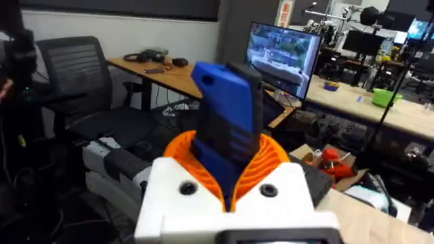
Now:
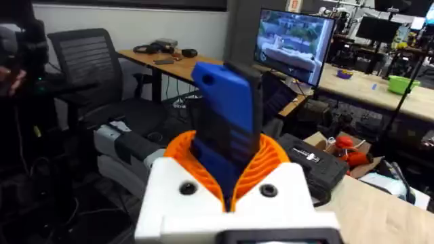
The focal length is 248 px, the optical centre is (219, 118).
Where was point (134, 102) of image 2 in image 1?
[123, 111]
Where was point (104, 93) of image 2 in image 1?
[93, 101]
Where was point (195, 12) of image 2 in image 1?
[186, 22]
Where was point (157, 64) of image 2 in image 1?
[147, 73]
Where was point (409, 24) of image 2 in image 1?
[392, 38]
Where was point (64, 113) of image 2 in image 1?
[50, 122]
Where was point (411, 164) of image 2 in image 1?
[395, 175]
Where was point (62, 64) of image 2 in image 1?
[50, 72]
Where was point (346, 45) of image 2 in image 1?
[333, 58]
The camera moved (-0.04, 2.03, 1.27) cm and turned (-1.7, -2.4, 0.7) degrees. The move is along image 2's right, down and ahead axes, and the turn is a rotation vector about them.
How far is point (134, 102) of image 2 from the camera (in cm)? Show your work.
Same point in image 1: (123, 111)
Lens distortion: small
Corrected for the turn = (123, 111) rotated by (1.7, 2.4, -0.7) degrees = (135, 105)
Shift in y = 105 − 102 = 3 px, too small to triangulate
Depth ≈ 190.2 cm
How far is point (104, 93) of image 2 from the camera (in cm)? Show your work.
Same point in image 1: (93, 101)
Lens distortion: small
Corrected for the turn = (93, 101) rotated by (1.7, 2.4, -0.7) degrees = (105, 95)
Shift in y = 95 − 93 = 2 px, too small to triangulate
Depth ≈ 179.1 cm
